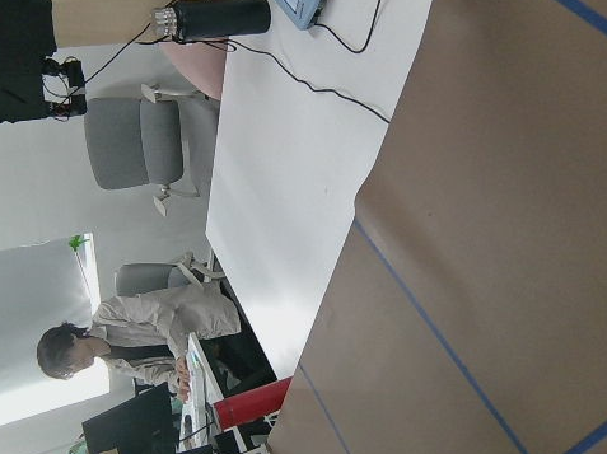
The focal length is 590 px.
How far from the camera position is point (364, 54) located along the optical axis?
933 millimetres

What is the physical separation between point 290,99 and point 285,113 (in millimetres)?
38

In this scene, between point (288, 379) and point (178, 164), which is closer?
point (288, 379)

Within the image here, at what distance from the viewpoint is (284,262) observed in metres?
1.357

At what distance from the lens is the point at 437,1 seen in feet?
2.043

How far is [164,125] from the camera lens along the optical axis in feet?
9.124

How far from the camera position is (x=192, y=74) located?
1.519m

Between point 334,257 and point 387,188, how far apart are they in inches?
15.56

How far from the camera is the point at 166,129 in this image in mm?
2790

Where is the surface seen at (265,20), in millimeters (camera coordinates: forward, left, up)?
(1181, 77, 410)

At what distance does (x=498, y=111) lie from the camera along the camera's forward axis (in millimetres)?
586

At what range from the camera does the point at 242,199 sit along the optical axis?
1507 millimetres

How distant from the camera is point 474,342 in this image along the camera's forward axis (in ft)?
2.251

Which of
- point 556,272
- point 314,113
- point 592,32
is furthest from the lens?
point 314,113

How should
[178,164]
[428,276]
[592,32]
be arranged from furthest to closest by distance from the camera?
[178,164] → [428,276] → [592,32]

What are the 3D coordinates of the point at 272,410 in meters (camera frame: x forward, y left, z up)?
(1.343, 0.071, -0.423)

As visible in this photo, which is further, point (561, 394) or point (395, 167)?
point (395, 167)

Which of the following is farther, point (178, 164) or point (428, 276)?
point (178, 164)

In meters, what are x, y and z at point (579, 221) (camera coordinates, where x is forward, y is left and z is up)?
(0.532, -0.243, 0.004)

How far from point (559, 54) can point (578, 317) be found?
0.236 metres

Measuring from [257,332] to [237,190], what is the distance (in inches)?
15.65

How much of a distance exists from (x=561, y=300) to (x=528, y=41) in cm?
24.1

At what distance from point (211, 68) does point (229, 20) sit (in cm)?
34.5
